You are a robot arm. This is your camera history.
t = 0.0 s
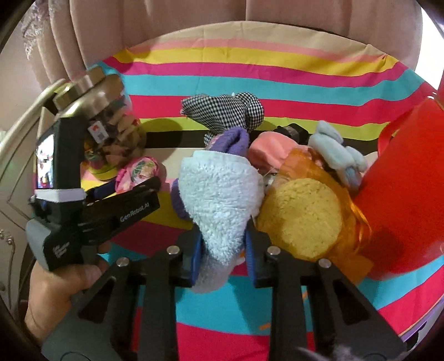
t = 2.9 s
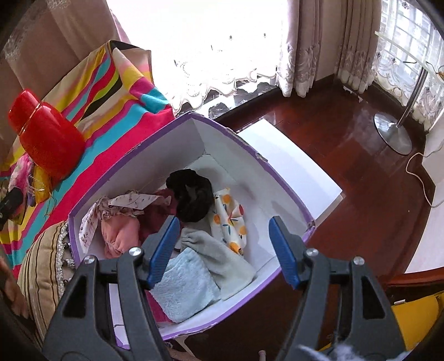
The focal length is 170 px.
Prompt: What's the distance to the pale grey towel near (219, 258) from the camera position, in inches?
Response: Approx. 8.7 inches

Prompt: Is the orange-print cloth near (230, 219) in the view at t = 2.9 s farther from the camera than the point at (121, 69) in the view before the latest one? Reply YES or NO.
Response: NO

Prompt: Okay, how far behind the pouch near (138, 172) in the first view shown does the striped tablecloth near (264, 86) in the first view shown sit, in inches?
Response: Approx. 5.3 inches

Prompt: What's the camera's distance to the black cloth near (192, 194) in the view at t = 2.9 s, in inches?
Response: Approx. 10.5 inches

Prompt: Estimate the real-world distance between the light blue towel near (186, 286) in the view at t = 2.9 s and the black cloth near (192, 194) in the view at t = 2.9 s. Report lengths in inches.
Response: Approx. 5.5 inches

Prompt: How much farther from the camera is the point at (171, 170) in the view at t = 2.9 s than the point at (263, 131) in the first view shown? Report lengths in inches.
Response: 1.9 inches

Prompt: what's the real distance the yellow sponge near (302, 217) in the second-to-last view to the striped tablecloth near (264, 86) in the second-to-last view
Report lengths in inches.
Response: Approx. 12.7 inches

